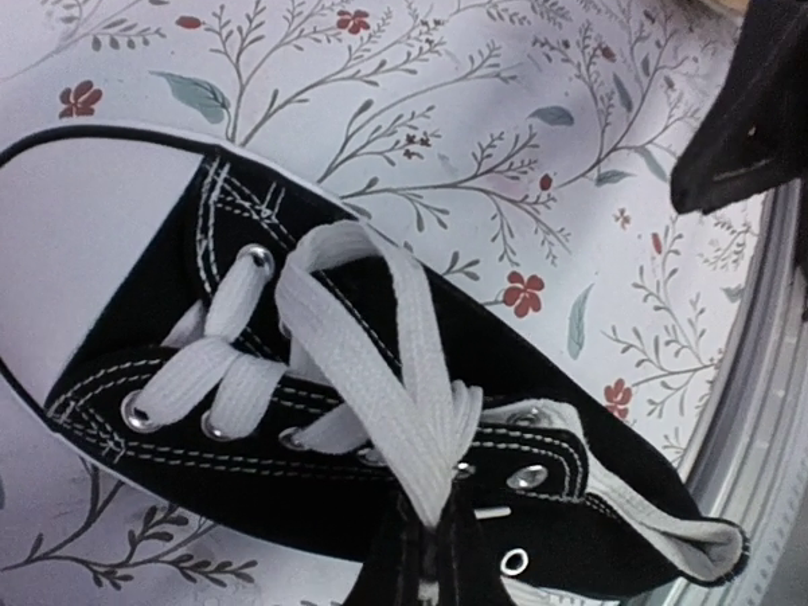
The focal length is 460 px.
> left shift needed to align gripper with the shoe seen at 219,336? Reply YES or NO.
YES
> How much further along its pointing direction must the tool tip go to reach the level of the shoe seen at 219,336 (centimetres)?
Approx. 1.0 centimetres
